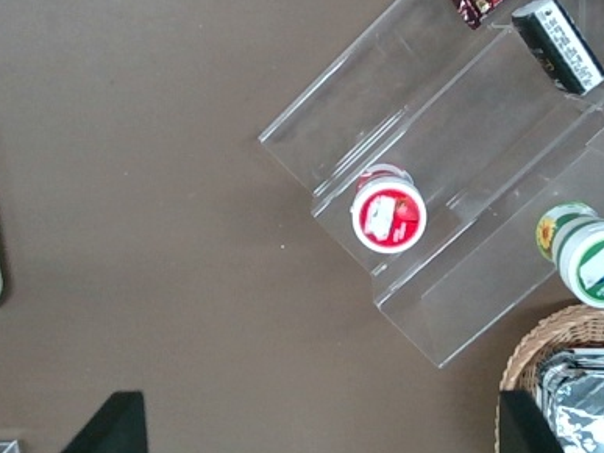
Question: Tell me the distance from the viewpoint to the surface at (133, 266).
(1) 25.2 inches (2) 39.5 inches
Answer: 1

Question: Depth estimate for the surface at (459, 420), please.
(1) 25.9 inches (2) 54.7 inches
Answer: 1

Question: Camera distance of the surface at (573, 249)?
(1) 27.0 inches (2) 50.1 inches (3) 92.9 inches (4) 14.5 inches
Answer: 4

Question: Which is farther from the spot the photo was taken from, the surface at (575, 278) or the surface at (341, 389)?
(1) the surface at (575, 278) (2) the surface at (341, 389)
Answer: 2

Question: Check whether the distance from the camera to the surface at (216, 200) exceeds 40 inches.
(1) Yes (2) No
Answer: 2

Question: At what distance from the camera does the surface at (444, 422) appear?
(1) 18.0 inches (2) 25.9 inches (3) 37.4 inches (4) 12.5 inches
Answer: 2

Question: Could you work out the distance between the surface at (459, 420) and the surface at (216, 200)?
(1) 7.9 inches (2) 13.5 inches
Answer: 2

Question: Give an estimate of the distance between the surface at (575, 278) and the surface at (341, 389).
(1) 13.5 inches (2) 29.2 inches
Answer: 1

